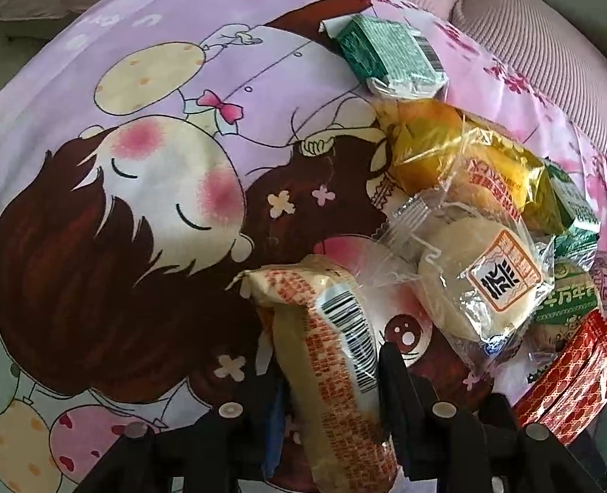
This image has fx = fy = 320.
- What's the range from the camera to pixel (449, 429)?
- 6.2 cm
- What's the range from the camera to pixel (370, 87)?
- 15.9 cm
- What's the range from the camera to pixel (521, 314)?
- 11.2 cm
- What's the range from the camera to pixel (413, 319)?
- 14.3 cm
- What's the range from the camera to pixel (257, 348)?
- 13.0 cm
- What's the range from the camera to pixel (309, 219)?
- 14.9 cm
